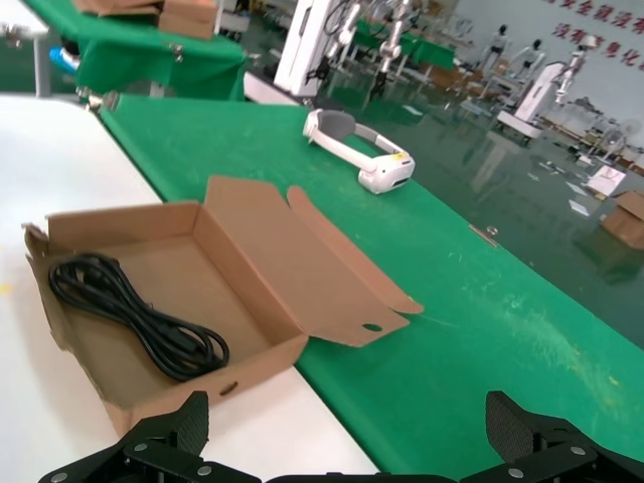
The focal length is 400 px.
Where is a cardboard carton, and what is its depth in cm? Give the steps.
Position in the image: (625, 221)
Endpoints: (622, 194), (622, 240)
Apparent size = 240 - 194 = 46 px
Real size ≈ 34.9 cm
Depth = focal length · real size / apparent size = 400 · 34.9 / 46 = 303.5 cm
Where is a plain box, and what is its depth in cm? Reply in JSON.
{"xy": [245, 266], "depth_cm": 45.8}
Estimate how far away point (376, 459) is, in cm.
37.1
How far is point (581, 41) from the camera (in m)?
4.65
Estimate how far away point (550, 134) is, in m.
5.37
